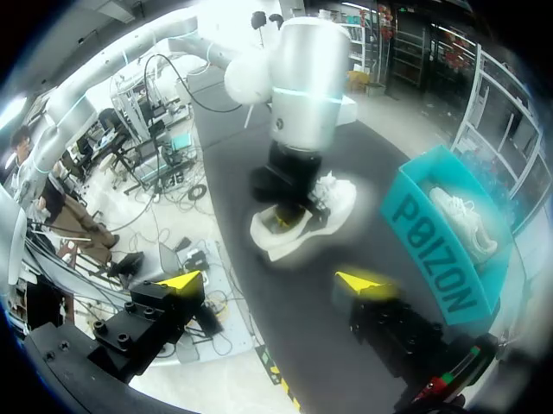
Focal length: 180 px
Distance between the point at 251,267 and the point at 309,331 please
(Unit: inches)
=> 7.8
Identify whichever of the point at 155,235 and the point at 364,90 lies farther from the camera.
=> point at 364,90
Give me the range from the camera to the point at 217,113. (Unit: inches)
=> 36.6
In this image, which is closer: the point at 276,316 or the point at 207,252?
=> point at 276,316
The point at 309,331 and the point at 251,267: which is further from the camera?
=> point at 251,267
